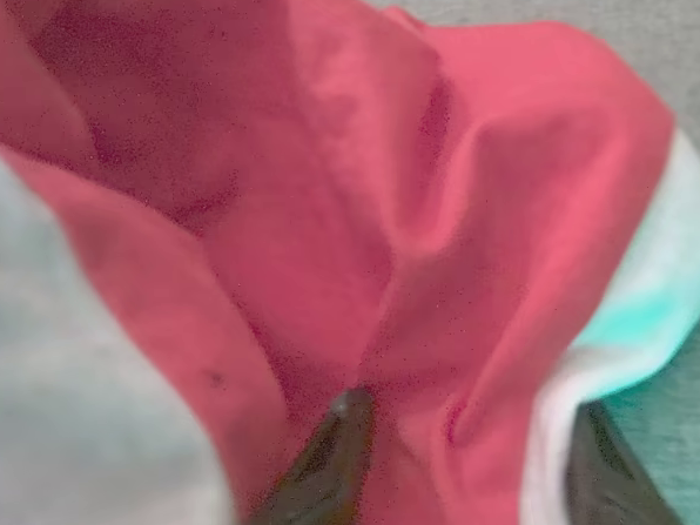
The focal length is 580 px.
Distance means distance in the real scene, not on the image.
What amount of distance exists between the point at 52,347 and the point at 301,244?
0.047 meters

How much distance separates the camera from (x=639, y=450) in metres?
0.088

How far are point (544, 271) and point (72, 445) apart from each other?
2.83 inches

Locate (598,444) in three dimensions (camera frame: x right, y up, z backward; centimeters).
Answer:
(3.8, -2.8, -8.2)

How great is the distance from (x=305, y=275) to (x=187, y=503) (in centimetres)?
4.8

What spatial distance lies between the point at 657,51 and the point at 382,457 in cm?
11.2

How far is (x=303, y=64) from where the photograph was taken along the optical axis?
10.9 centimetres

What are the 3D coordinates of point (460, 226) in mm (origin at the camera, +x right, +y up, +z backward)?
(18, 6, -94)

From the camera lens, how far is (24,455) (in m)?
0.078

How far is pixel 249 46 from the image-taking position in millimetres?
114

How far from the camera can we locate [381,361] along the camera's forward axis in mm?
103

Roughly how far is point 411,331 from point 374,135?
0.033 m

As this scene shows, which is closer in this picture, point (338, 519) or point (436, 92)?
point (338, 519)

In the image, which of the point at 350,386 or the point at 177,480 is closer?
the point at 177,480

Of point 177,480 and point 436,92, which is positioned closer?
point 177,480

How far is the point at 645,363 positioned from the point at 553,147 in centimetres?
3.9

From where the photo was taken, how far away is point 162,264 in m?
0.095

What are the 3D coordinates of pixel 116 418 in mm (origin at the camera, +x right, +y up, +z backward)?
(-30, -21, -79)

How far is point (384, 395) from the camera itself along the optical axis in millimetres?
104

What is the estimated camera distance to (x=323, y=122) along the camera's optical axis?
107 millimetres

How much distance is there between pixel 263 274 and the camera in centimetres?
11.4
